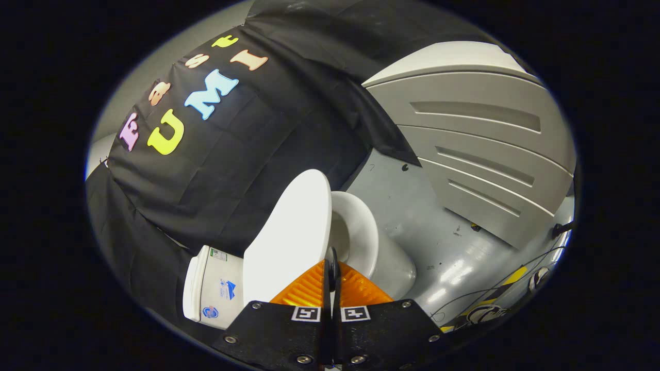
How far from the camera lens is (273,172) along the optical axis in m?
1.048

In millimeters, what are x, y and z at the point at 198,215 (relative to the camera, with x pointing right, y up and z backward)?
(-935, -178, -873)

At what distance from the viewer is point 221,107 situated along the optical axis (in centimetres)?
79.4

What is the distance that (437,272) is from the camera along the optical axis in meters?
0.444

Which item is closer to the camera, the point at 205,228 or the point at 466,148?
the point at 466,148

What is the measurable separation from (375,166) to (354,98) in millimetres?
521

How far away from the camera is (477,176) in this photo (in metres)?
0.240

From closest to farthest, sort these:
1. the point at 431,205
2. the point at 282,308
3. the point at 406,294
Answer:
the point at 282,308
the point at 406,294
the point at 431,205

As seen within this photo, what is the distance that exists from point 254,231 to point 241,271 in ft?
2.286

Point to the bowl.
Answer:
(361, 239)

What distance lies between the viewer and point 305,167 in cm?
111.9

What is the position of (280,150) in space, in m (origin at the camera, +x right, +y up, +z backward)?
(-0.350, 0.311, -1.030)

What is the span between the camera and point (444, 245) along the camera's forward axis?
1.607 ft

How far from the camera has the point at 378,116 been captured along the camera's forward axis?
918 mm

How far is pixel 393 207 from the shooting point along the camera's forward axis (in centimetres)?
75.6

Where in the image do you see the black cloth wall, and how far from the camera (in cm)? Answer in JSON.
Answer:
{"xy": [247, 154], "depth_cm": 95.7}

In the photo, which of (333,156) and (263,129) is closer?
(263,129)

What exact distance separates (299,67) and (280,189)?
1.001m

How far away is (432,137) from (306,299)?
335mm
